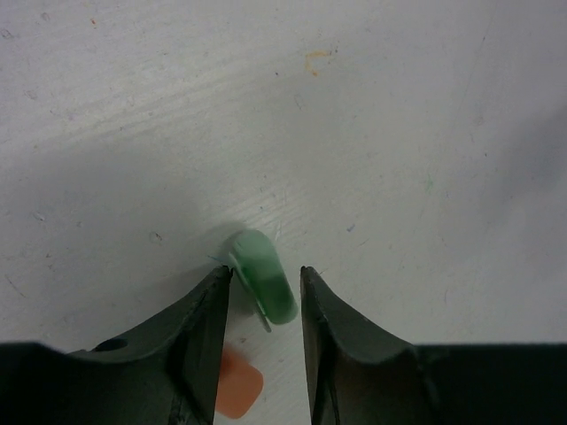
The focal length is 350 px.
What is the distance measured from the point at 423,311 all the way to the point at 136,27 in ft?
0.716

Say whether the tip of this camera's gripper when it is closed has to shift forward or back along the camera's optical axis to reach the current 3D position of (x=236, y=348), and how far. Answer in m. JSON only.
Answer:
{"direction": "forward", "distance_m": 0.019}

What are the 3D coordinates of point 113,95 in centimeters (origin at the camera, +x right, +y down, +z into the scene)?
(-6.7, -4.6, 13.0)

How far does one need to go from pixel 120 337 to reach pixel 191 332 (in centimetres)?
1.5

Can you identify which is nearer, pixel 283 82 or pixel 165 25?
pixel 165 25

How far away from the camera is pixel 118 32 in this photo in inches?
5.03

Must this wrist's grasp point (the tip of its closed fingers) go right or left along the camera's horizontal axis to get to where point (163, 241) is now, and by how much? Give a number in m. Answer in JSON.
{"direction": "left", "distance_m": 0.045}

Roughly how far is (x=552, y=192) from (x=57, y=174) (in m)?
0.331

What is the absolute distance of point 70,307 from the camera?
0.437 feet

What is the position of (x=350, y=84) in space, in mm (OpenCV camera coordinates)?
(31, -67, 176)

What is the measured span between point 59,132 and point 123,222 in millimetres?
40

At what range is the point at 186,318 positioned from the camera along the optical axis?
0.089 metres

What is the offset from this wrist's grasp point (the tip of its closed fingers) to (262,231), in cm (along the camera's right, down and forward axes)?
(-0.4, -1.7, 1.7)

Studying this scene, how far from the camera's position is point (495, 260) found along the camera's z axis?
25.2 centimetres

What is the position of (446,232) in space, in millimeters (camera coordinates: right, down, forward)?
(103, 11, 223)

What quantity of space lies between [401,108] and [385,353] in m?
0.162

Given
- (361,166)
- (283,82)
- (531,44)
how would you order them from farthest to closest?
(531,44), (361,166), (283,82)

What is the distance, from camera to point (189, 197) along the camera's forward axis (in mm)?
148

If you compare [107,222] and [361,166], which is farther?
[361,166]

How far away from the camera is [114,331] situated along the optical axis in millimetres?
141

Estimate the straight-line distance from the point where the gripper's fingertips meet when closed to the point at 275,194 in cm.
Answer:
3.9

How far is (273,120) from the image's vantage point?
6.30 inches

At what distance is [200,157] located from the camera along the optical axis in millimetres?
148

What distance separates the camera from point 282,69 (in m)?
0.159

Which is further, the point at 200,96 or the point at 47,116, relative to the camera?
the point at 200,96

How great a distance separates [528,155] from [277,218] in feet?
0.676

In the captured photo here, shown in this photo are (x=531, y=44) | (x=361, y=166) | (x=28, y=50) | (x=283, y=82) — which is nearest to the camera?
(x=28, y=50)
